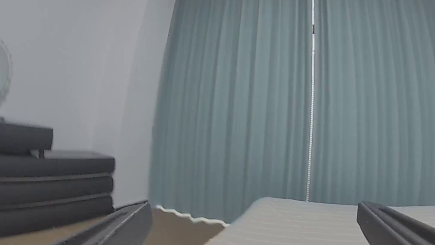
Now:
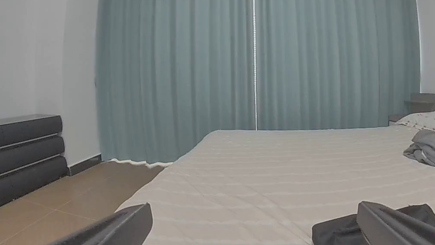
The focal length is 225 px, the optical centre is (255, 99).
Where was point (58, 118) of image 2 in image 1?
[112, 160]
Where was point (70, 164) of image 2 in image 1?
[116, 205]
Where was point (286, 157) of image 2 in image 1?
[338, 241]
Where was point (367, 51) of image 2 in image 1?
[429, 120]
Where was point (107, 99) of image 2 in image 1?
[161, 148]
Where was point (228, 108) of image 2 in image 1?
[281, 173]
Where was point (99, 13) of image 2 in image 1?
[164, 65]
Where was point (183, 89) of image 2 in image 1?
[237, 149]
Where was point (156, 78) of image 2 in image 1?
[211, 135]
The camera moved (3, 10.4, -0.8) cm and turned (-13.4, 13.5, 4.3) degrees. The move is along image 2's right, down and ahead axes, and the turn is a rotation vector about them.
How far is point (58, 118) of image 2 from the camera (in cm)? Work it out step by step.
Match in image 1: (112, 160)
Lens distortion: too large to triangulate
Depth by eye ≈ 153.3 cm
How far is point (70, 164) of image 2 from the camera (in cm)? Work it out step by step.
Match in image 1: (116, 205)
Lens distortion: too large to triangulate
Depth by eye ≈ 160.9 cm
